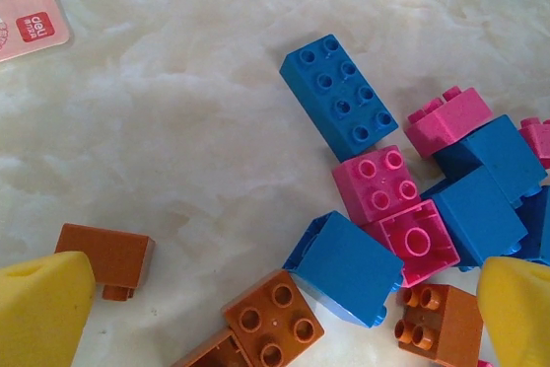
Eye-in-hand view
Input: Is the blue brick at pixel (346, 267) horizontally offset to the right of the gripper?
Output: yes
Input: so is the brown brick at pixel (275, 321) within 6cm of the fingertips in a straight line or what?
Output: no
